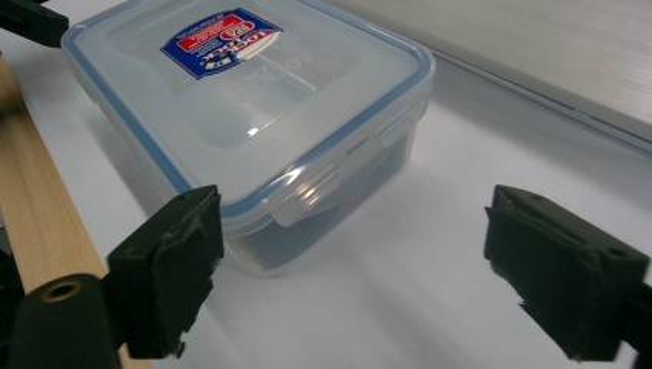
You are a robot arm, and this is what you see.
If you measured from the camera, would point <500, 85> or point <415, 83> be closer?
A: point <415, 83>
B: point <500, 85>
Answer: A: point <415, 83>
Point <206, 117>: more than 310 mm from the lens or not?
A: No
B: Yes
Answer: A: No
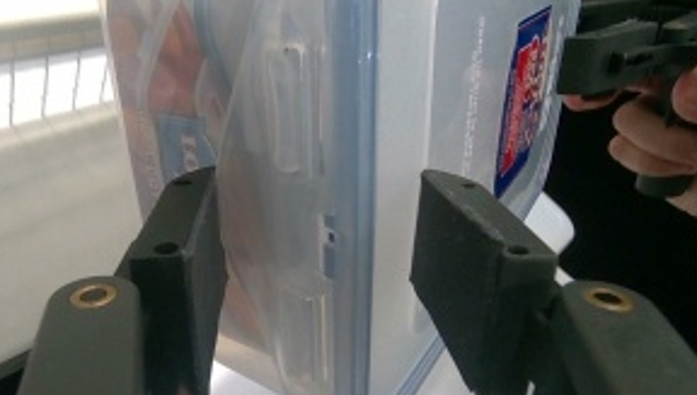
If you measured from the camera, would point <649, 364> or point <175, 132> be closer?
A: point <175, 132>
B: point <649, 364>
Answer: B: point <649, 364>
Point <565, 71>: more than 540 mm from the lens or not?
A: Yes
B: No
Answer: B: No
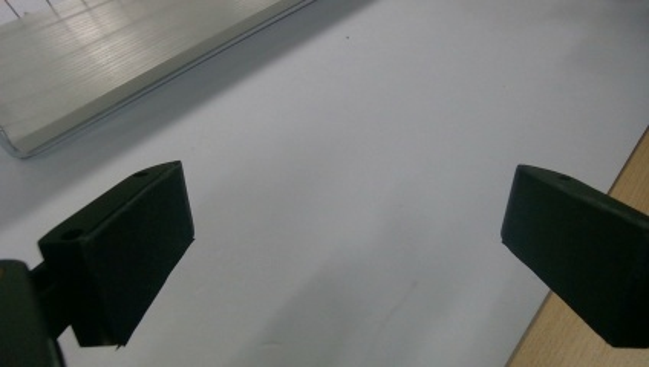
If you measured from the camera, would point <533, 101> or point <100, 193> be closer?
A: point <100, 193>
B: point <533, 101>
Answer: A: point <100, 193>
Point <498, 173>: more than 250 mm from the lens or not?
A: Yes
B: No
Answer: B: No
